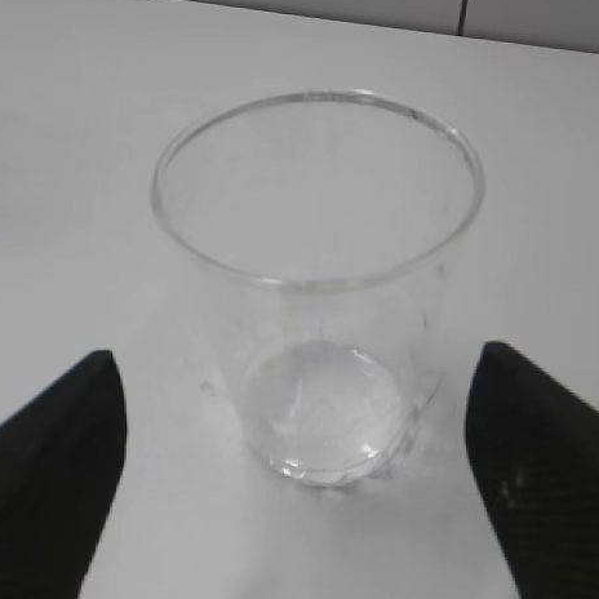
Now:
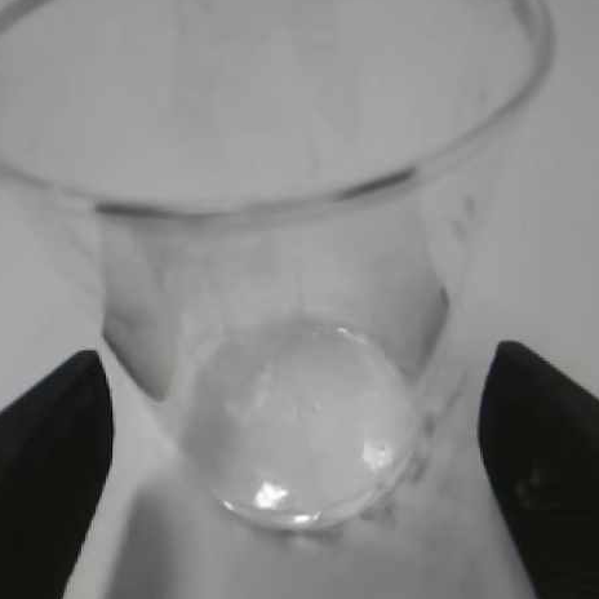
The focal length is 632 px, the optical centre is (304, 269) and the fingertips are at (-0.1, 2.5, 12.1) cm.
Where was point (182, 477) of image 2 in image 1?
[240, 444]
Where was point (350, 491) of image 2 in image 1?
[361, 459]
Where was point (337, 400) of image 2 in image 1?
[349, 399]
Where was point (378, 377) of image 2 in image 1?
[378, 384]
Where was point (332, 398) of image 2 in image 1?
[345, 397]
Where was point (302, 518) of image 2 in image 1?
[327, 476]
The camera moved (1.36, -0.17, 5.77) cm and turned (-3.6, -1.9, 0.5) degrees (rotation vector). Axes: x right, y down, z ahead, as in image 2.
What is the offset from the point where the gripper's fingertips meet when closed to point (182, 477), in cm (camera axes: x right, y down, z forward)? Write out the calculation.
In image 1: (240, 444)
Lens distortion: small
Without the rotation = (240, 444) rotated by (3.6, 1.9, -0.5) degrees = (263, 402)
Shift in x = 263 - 182 = 81 px
Pixels from centre = 263 - 304 = -41 px
Depth = (focal length * move right - pixels from centre * move ahead) / shift = (632 * 1.36 - (-41) * 5.77) / 81 = (859.52 - (-236.57)) / 81 = 1096.09 / 81 = 13.5 cm
Right of the camera = (x - centre x) * depth / focal length = (182 - 304) * 13.5 / 632 = -2.6 cm
Down from the camera = (y - centre y) * depth / focal length = (477 - 269) * 13.5 / 632 = 4.4 cm
Offset = (right, down, depth) - fingertips = (-2.6, 4.4, 13.5) - (-0.1, 2.5, 12.1) = (-2.5, 1.9, 1.4) cm
Would the fingertips close on that exact spot? no
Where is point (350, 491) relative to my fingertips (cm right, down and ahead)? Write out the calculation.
In image 1: (361, 459)
Lens distortion: small
Without the rotation = (361, 459) rotated by (3.6, 1.9, -0.5) degrees = (383, 416)
Shift in y = 416 - 491 = -75 px
Pixels from centre = 416 - 269 = 147 px
Depth = (focal length * move down - pixels from centre * move ahead) / shift = (632 * (-0.17) - 147 * 5.77) / (-75) = (-107.44 - 848.19) / (-75) = -955.63 / (-75) = 12.7 cm
Right of the camera = (x - centre x) * depth / focal length = (350 - 304) * 12.7 / 632 = 0.9 cm
Down from the camera = (y - centre y) * depth / focal length = (491 - 269) * 12.7 / 632 = 4.5 cm
Offset = (right, down, depth) - fingertips = (0.9, 4.5, 12.7) - (-0.1, 2.5, 12.1) = (1.0, 2.0, 0.6) cm
Would the fingertips close on that exact spot? no
